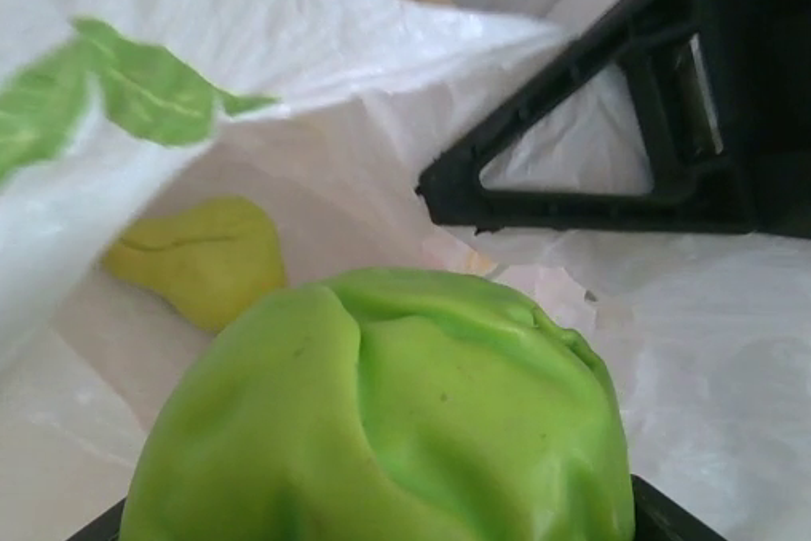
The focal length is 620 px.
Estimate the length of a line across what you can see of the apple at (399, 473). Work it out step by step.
Actual span ≈ 6.2 cm
Endpoints: (134, 473), (629, 473)
Span in pixels = 629 - 134 = 495 px
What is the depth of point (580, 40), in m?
0.15
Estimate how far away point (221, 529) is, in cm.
6.8
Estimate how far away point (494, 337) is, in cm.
8.0
